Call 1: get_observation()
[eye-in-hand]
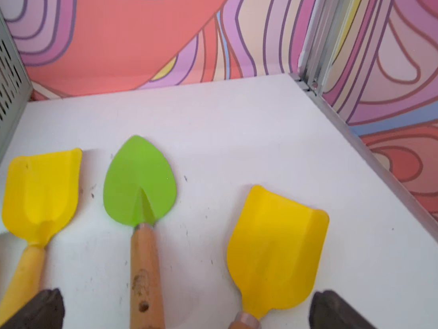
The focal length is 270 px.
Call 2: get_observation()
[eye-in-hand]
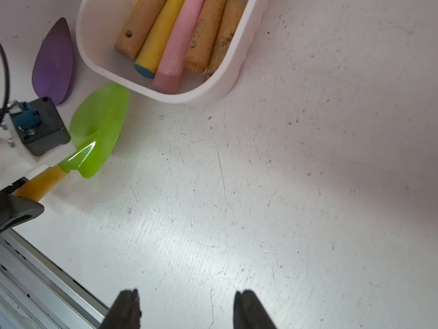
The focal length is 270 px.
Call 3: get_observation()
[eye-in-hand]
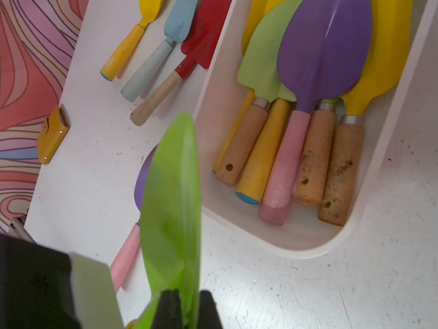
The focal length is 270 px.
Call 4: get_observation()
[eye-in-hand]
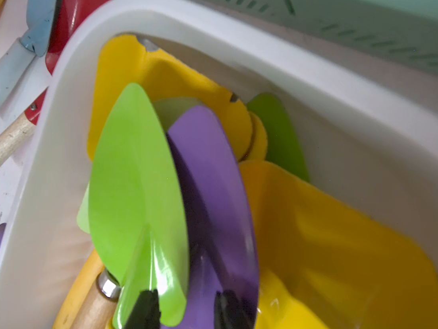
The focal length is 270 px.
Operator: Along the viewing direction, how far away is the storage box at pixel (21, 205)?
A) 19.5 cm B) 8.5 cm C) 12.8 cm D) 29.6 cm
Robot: C
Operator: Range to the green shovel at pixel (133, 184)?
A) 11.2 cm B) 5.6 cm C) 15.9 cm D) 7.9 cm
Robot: A
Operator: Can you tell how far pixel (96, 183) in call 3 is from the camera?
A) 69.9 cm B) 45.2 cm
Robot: B
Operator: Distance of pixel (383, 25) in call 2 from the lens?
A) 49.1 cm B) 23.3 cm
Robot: B
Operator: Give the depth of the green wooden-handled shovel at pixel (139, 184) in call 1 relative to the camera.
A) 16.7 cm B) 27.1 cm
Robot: B
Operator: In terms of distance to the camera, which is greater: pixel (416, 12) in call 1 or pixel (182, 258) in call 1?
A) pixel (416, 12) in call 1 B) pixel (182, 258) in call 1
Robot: A
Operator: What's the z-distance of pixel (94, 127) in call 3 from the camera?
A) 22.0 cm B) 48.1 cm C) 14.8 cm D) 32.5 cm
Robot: B
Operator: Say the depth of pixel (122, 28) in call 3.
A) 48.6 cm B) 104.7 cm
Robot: A
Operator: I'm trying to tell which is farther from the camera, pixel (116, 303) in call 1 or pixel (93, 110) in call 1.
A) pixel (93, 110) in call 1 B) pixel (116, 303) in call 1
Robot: A
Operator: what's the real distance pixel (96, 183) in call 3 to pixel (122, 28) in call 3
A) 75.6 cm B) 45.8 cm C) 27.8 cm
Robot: C
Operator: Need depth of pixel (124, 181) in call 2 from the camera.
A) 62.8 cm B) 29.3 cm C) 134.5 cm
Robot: B
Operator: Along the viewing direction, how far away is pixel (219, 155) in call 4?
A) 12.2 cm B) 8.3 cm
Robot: B
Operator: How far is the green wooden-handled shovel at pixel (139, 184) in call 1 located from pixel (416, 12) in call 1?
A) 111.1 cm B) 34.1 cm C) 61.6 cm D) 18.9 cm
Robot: B
